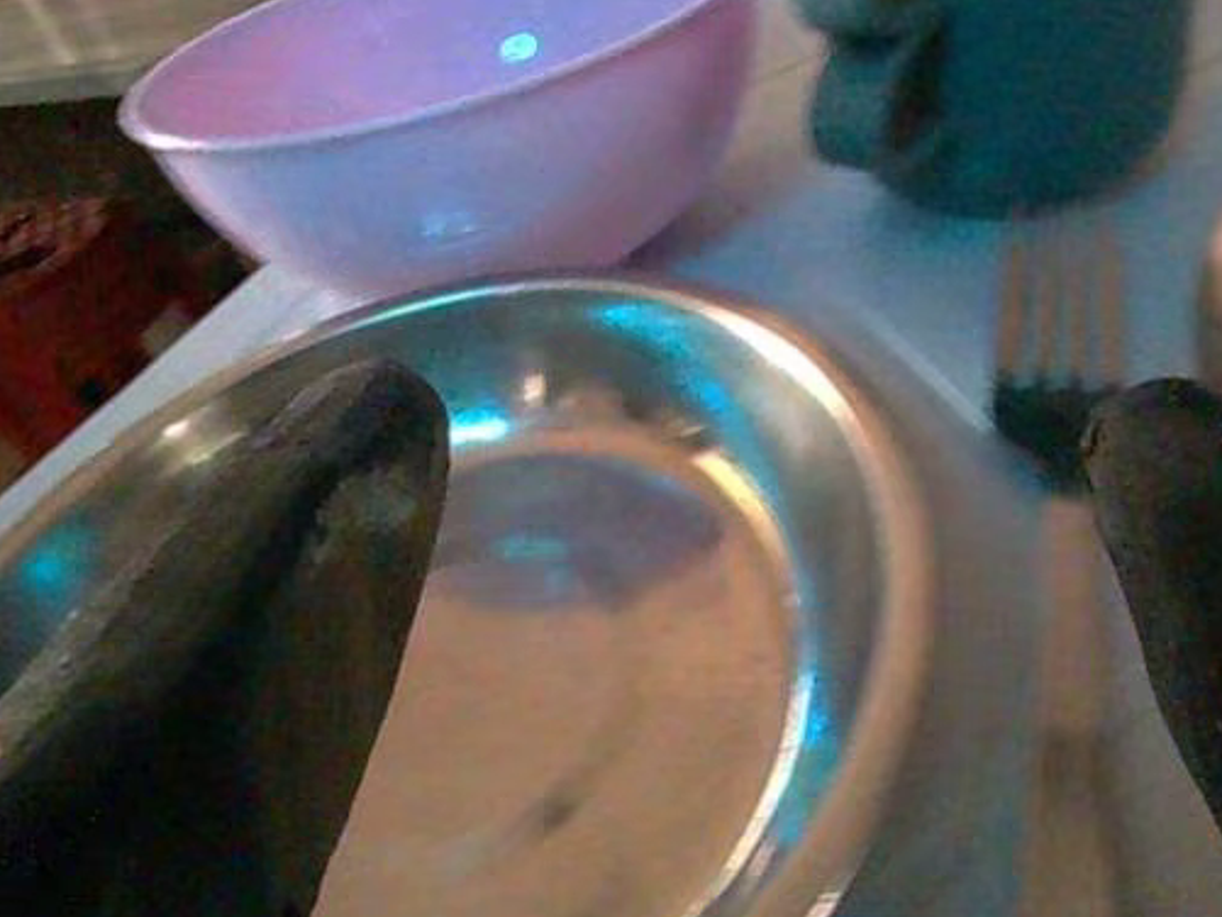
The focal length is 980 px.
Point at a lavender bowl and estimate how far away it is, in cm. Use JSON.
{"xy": [508, 98], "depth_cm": 17.0}
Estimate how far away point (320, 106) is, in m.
0.26
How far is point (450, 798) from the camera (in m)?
0.14
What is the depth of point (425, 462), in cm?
9.1
